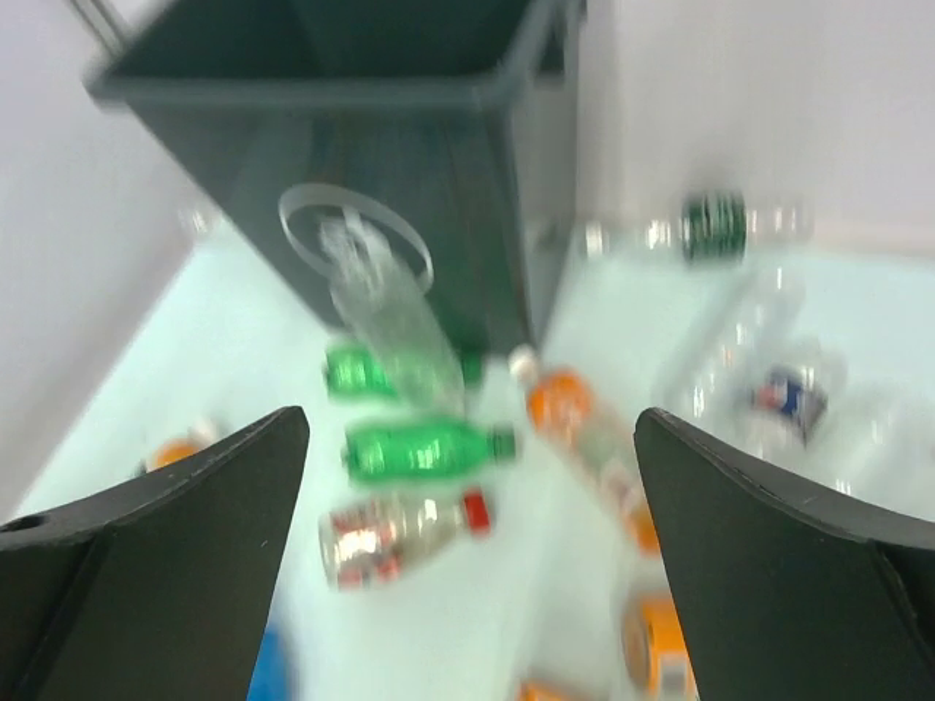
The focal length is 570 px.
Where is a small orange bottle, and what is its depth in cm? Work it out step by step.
Position in the image: (566, 409)
Edge pixels: (575, 461), (621, 420)
Size in the image = sqrt((621 - 575)^2 + (461 - 420)^2) = 62 px
Real size: about 5.3 cm
Depth = focal length * real size / size in the image = 570 * 5.3 / 62 = 48.7 cm
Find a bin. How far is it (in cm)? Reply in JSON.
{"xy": [420, 116], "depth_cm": 32.6}
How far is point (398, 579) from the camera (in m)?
0.512
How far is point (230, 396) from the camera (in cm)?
65.6
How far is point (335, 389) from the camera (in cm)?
58.9
